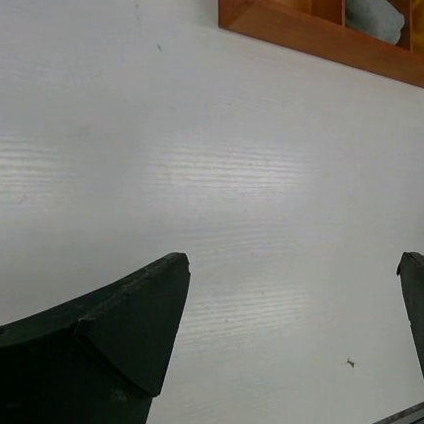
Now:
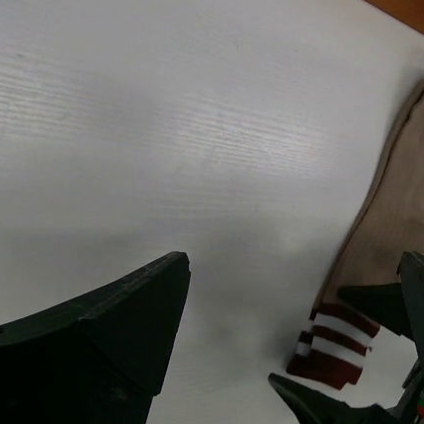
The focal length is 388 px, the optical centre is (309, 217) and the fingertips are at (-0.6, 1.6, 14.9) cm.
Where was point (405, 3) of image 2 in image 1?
[322, 43]
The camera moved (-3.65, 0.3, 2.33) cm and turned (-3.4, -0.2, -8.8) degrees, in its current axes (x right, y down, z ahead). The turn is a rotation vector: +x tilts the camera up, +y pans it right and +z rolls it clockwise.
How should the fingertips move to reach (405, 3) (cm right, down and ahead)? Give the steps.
In image 1: (322, 43)
Lens distortion: small
Without the rotation = (322, 43) rotated by (3.4, 0.2, 8.8) degrees = (353, 19)
Disparity in x = 353 - 405 = -52 px
Pixels from centre = 353 - 309 = 44 px
Depth = (focal length * move right - pixels from centre * move ahead) / disparity = (388 * (-3.65) - 44 * 2.33) / (-52) = (-1416.2 - 102.52) / (-52) = -1518.72 / (-52) = 29.2 cm
Right of the camera: about 7.4 cm
Down from the camera: about -16.3 cm
From the fingertips = (right, down, depth) - fingertips = (7.4, -16.3, 29.2) - (-0.6, 1.6, 14.9) = (8.0, -17.9, 14.3) cm
Would the fingertips close on that exact spot? no
